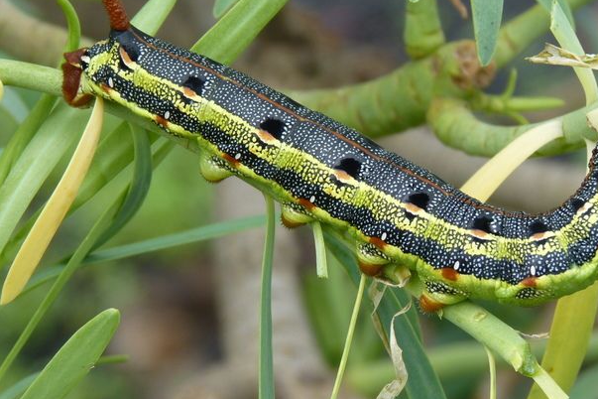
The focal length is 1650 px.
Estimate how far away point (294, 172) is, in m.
0.206
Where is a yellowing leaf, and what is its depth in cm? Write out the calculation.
Pixel: (54, 209)
Edges: (5, 303), (103, 104)
Span in the image = √((103 − 5)² + (303 − 104)²) = 222 px
Actual span ≈ 2.5 cm
Depth = focal length × actual span / span in the image = 1650 × 2.5 / 222 = 18.6 cm
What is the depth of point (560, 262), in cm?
19.8
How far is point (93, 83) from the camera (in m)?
0.196
